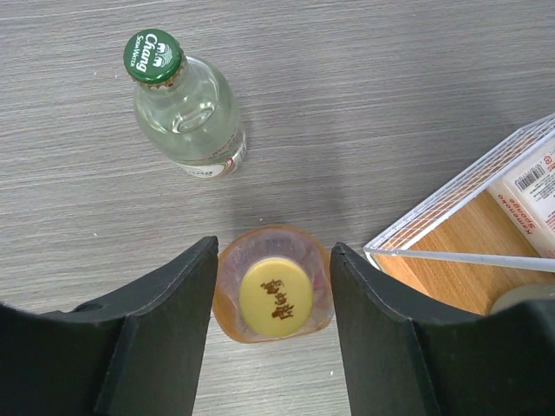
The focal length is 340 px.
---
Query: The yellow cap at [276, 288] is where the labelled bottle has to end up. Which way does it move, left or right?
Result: right
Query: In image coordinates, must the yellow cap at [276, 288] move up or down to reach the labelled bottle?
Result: up
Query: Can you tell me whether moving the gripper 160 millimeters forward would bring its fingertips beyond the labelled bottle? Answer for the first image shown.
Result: Yes.
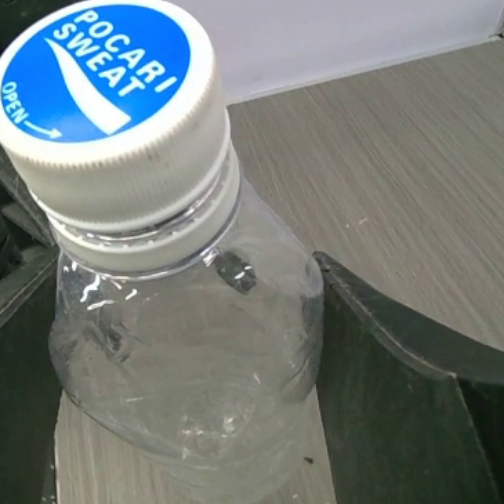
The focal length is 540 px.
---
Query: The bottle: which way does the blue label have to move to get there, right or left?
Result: right
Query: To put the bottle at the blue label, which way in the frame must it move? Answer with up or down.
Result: up
